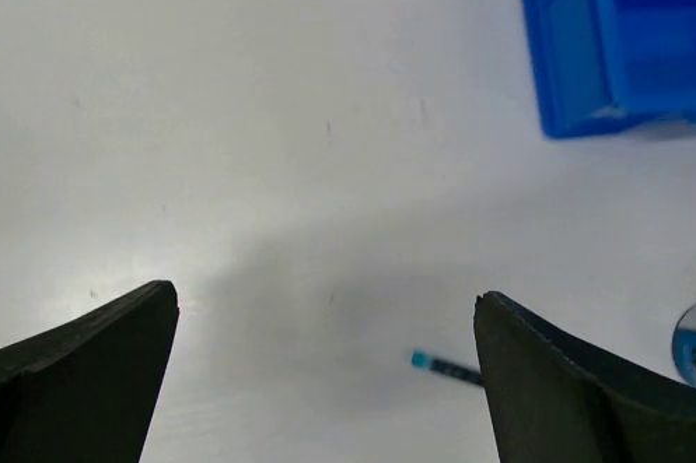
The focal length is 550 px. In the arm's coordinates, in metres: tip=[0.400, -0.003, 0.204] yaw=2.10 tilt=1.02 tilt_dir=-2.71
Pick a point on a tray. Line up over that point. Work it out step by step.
Tray: pixel (661, 7)
Spot straight below the gripper: (289, 302)
Error right in the image ≈ 0.259 m
Error up in the image ≈ 0.210 m
Image right, in the arm's axes = (cos(yaw), sin(yaw)) = (cos(2.10), sin(2.10)) = (-0.505, 0.863)
Image up, in the arm's axes = (-sin(yaw), cos(yaw)) = (-0.863, -0.505)
Move = error right · image right + error up · image up = 0.259 · (-0.505, 0.863) + 0.210 · (-0.863, -0.505) = (-0.312, 0.117) m
Target = tip + move = (0.400, -0.003) + (-0.312, 0.117) = (0.088, 0.114) m
Length of the move = √((-0.312)² + 0.117²) = 0.333 m
Already lined up (within 0.02 m)? 0.333 ≥ 0.02, so no
